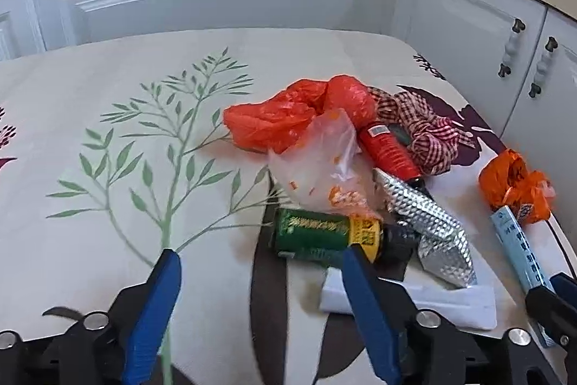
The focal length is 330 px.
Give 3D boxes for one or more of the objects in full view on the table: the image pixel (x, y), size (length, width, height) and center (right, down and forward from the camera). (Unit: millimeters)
1. silver foil packet: [444, 252]; [72, 23, 28]; [74, 22, 163] mm
2. clear plastic bag: [326, 170]; [50, 41, 47]; [16, -3, 169] mm

